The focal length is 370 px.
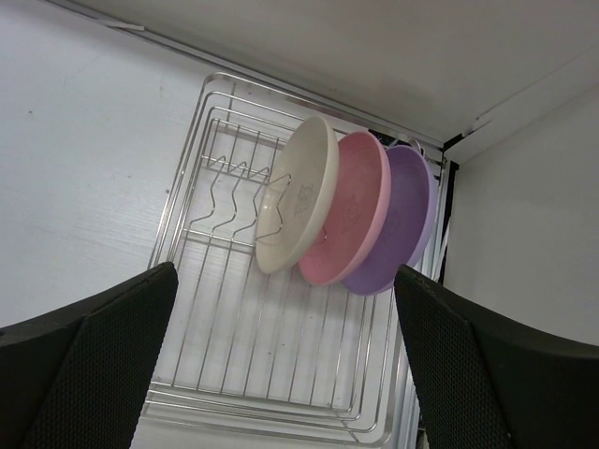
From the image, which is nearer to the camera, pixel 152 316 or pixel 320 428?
pixel 152 316

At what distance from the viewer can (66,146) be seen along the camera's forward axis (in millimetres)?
492

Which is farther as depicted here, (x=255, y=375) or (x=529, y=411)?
(x=255, y=375)

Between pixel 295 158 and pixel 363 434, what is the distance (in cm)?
40.2

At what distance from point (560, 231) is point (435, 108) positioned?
264 millimetres

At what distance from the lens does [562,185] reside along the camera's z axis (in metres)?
0.474

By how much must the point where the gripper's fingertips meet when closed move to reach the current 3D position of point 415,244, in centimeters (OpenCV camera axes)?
(12.9, -0.1, 23.9)

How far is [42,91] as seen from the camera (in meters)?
0.499

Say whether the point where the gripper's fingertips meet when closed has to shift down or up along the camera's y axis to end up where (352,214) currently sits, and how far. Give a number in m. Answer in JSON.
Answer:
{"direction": "up", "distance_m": 0.036}

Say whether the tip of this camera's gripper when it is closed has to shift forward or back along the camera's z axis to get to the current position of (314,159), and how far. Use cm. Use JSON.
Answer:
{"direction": "forward", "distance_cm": 29.7}

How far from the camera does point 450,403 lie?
94 millimetres

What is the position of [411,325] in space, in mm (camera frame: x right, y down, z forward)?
(38, 33, 126)

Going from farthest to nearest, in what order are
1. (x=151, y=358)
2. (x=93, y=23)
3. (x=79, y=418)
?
(x=93, y=23), (x=151, y=358), (x=79, y=418)

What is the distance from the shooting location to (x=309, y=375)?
516 millimetres

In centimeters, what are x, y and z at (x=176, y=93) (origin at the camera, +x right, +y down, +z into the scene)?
(-18.6, -20.7, 55.0)

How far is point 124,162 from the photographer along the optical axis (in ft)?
1.668

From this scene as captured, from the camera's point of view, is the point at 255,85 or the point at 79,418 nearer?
the point at 79,418

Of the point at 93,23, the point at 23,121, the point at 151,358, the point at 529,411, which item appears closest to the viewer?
the point at 529,411

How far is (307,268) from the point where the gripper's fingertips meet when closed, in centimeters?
33.7

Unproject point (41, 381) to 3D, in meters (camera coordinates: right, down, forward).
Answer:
(-0.051, 0.030, 0.072)

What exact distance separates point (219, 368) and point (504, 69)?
21.63 inches

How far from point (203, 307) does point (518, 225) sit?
1.520ft

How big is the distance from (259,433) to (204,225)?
291mm

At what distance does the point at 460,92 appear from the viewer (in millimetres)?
543

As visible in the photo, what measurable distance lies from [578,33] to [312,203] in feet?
1.172

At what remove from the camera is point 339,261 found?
1.410 ft

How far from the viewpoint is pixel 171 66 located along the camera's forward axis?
1.826 feet
